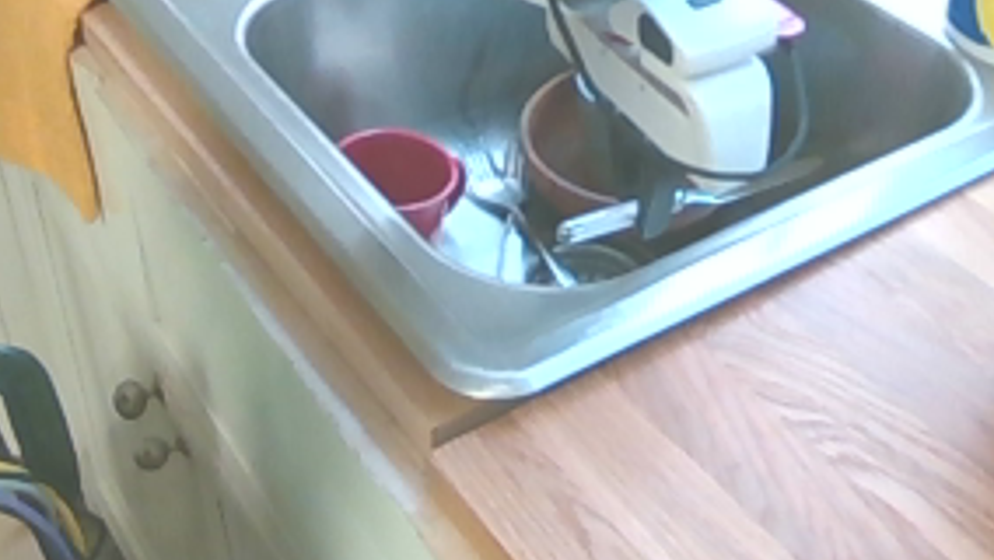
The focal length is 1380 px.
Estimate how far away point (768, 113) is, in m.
0.76
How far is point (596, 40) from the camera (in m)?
0.85
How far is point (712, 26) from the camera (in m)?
0.74
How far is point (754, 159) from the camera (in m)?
0.77
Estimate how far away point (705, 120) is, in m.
0.74
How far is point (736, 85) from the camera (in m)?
0.75
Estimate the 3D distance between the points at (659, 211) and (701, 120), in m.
0.15
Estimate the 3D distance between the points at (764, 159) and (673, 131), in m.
0.05
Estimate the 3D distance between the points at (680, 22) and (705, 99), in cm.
4.3
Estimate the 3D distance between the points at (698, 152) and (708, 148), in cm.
1.9
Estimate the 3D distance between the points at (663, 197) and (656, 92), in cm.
10.3
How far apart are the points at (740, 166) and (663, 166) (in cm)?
9.3
